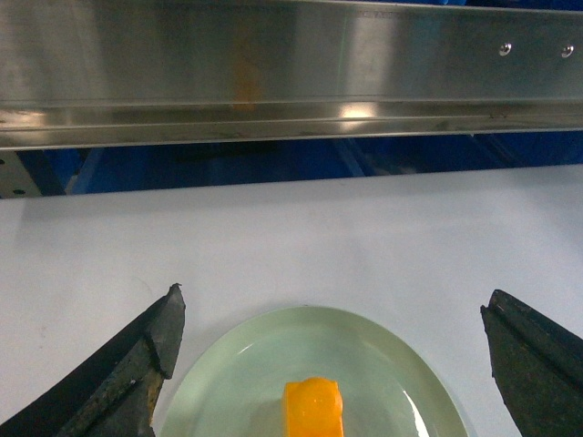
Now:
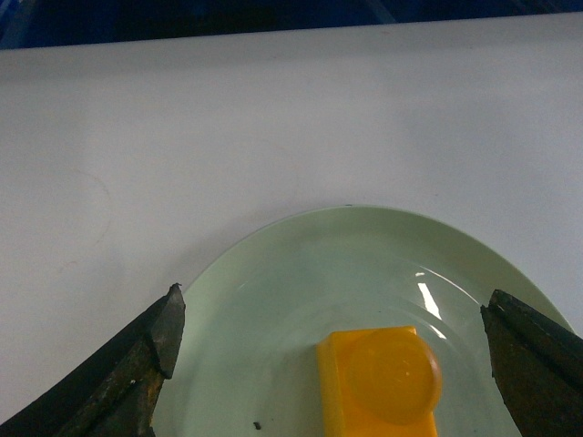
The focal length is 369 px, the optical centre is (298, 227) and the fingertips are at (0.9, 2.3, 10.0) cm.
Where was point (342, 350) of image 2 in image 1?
[291, 393]
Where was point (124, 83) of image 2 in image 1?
[167, 217]
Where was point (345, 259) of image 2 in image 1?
[304, 342]
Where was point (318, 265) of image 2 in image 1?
[285, 345]
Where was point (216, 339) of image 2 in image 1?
[215, 393]
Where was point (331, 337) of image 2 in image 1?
[285, 383]
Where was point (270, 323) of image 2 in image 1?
[251, 383]
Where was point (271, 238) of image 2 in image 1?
[255, 326]
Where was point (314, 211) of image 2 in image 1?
[283, 309]
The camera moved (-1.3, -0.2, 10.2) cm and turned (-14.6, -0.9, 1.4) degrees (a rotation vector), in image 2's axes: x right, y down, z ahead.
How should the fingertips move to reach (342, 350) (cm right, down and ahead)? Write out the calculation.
Same point in image 1: (291, 393)
Lens distortion: small
Corrected for the turn = (291, 393) rotated by (14.6, 0.9, -1.4) degrees = (300, 290)
Shift in y = 290 - 350 = -60 px
Pixels from centre = 290 - 227 = 63 px
Depth = (focal length * move down - pixels from centre * move ahead) / shift = (369 * (-0.2) - 63 * 10.2) / (-60) = (-73.8 - 642.6) / (-60) = -716.4 / (-60) = 11.9 cm
Right of the camera = (x - centre x) * depth / focal length = (342 - 298) * 11.9 / 369 = 1.4 cm
Down from the camera = (y - centre y) * depth / focal length = (350 - 227) * 11.9 / 369 = 4.0 cm
From the fingertips = (right, down, depth) - fingertips = (1.4, 4.0, 11.9) - (0.9, 2.3, 10.0) = (0.5, 1.7, 1.9) cm
If I closed now, would that point be between the fingertips? no
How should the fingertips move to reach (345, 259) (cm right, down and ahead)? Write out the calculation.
Same point in image 1: (304, 342)
Lens distortion: small
Corrected for the turn = (304, 342) rotated by (14.6, 0.9, -1.4) degrees = (311, 244)
Shift in x = 311 - 345 = -34 px
Pixels from centre = 311 - 298 = 13 px
Depth = (focal length * move right - pixels from centre * move ahead) / shift = (369 * (-1.3) - 13 * 10.2) / (-34) = (-479.7 - 132.6) / (-34) = -612.3 / (-34) = 18.0 cm
Right of the camera = (x - centre x) * depth / focal length = (345 - 298) * 18.0 / 369 = 2.3 cm
Down from the camera = (y - centre y) * depth / focal length = (259 - 227) * 18.0 / 369 = 1.6 cm
From the fingertips = (right, down, depth) - fingertips = (2.3, 1.6, 18.0) - (0.9, 2.3, 10.0) = (1.4, -0.7, 8.0) cm
If I closed now, would that point be between the fingertips? no
